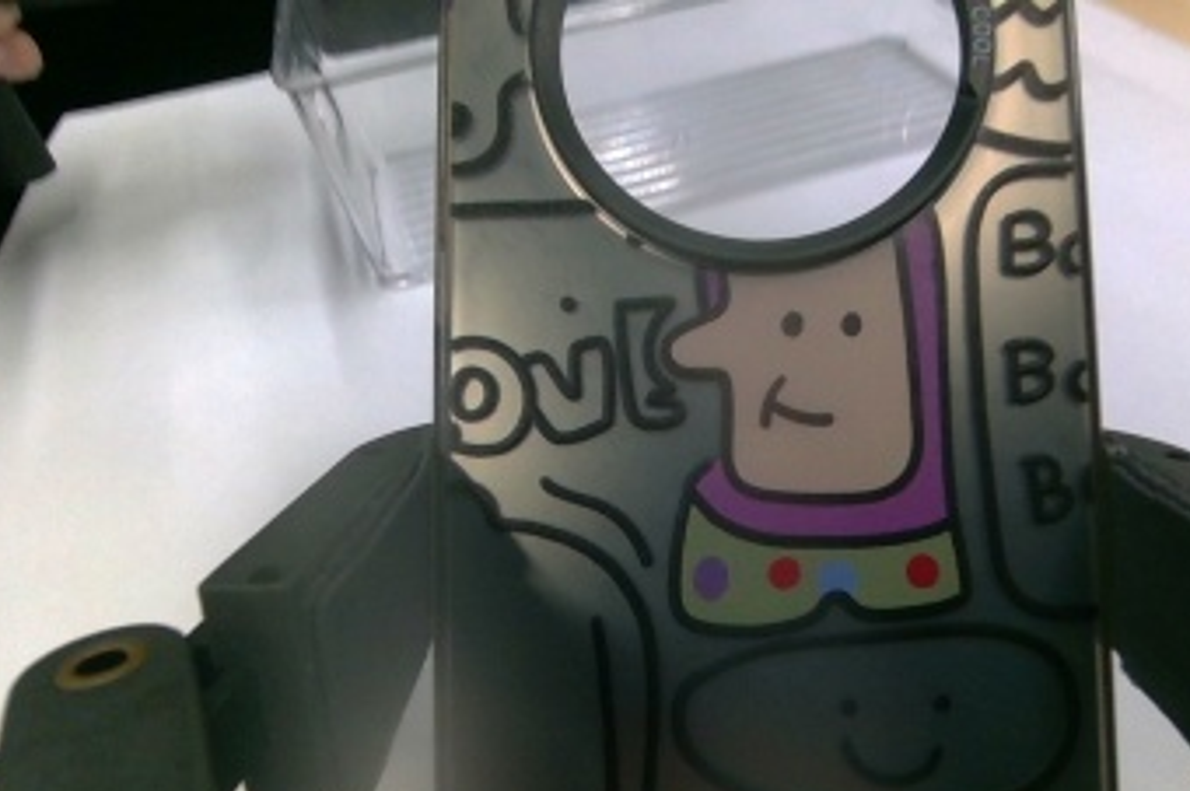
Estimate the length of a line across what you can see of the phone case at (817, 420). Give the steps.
Actual size ≈ 6.8 cm
Endpoints: (439, 420), (1097, 420)
Apparent size = 1097 − 439 = 658 px
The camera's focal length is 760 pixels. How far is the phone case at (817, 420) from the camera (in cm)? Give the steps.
Depth = focal length × actual size ÷ apparent size = 760 × 6.8 ÷ 658 = 7.9 cm
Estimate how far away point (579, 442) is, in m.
0.08
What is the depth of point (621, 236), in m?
0.08
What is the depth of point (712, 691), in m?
0.08
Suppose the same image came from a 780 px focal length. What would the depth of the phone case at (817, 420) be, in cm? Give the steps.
Depth = focal length × actual size ÷ apparent size = 780 × 6.8 ÷ 658 = 8.1 cm
